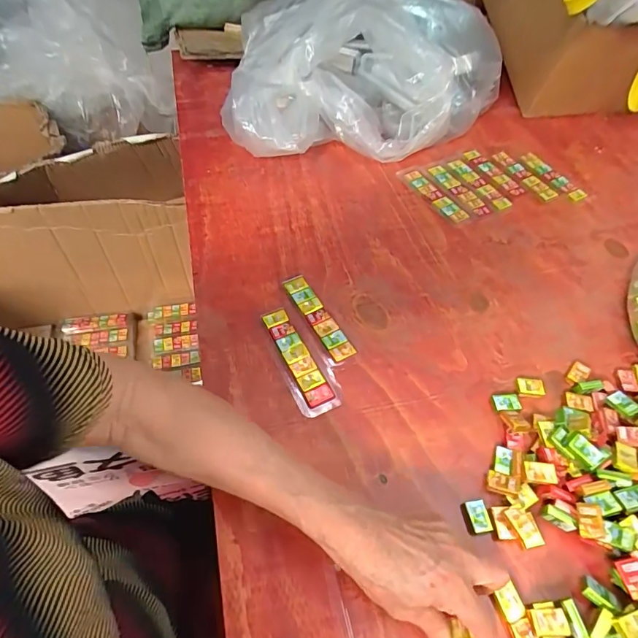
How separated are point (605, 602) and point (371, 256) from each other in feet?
1.307

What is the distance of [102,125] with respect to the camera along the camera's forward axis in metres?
1.364

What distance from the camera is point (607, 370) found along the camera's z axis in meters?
0.449

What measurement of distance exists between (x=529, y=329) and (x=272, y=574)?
0.367 m

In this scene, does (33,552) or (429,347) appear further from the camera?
(429,347)

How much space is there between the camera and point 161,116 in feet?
4.695

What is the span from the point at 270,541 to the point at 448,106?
62.3cm

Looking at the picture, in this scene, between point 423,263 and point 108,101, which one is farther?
point 108,101

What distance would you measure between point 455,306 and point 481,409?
5.17 inches

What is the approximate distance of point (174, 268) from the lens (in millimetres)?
807

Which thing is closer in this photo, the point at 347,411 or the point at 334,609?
the point at 334,609

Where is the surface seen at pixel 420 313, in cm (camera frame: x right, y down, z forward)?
(11.8, -0.6, 49.0)

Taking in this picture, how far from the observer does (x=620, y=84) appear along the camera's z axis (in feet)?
2.344

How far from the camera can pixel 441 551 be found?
29.0 centimetres

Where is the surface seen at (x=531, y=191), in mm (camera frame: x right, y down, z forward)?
(313, -188, 621)

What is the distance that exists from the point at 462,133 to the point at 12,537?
0.750 metres

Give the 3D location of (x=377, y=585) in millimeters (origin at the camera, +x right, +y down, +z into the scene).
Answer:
(39, 179, 283)

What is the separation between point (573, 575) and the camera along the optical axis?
33.8 cm

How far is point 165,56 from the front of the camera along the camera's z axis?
44.27 inches

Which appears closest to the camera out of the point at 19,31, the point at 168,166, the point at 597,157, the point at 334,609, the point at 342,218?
the point at 334,609

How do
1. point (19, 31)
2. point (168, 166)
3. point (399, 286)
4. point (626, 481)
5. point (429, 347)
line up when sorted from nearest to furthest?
point (626, 481), point (429, 347), point (399, 286), point (168, 166), point (19, 31)

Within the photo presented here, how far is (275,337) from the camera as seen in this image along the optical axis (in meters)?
0.451

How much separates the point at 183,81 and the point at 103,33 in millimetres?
590
